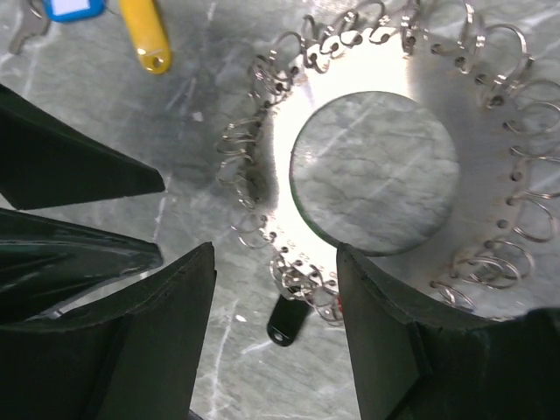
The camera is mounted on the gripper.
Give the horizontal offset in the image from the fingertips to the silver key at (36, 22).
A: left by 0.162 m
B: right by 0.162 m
A
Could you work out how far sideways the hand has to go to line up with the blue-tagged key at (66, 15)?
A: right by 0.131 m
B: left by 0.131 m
B
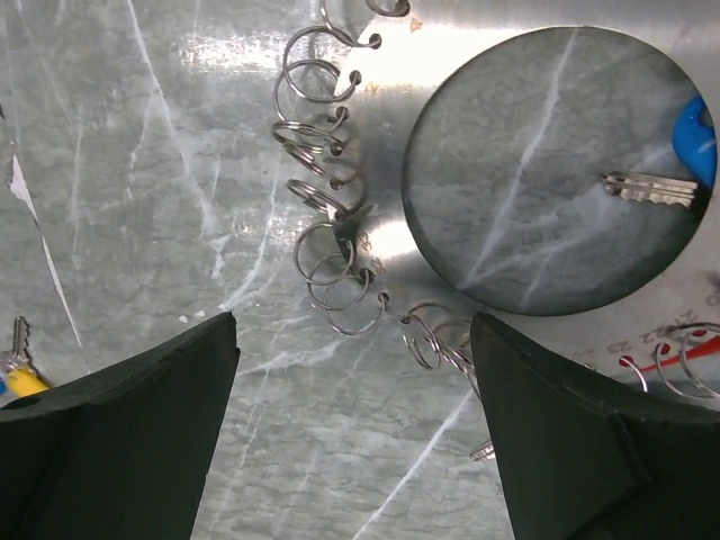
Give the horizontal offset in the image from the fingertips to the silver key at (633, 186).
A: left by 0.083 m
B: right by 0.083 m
B
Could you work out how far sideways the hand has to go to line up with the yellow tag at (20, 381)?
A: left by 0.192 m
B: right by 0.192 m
A
